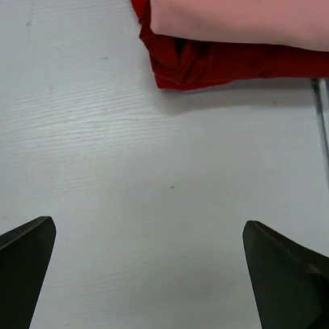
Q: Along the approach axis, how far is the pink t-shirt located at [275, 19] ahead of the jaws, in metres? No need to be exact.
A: 0.19 metres
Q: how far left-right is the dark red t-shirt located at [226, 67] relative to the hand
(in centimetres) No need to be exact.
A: 7 centimetres right
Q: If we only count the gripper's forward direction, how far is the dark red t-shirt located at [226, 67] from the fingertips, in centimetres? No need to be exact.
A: 20 centimetres
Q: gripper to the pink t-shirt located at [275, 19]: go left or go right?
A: right
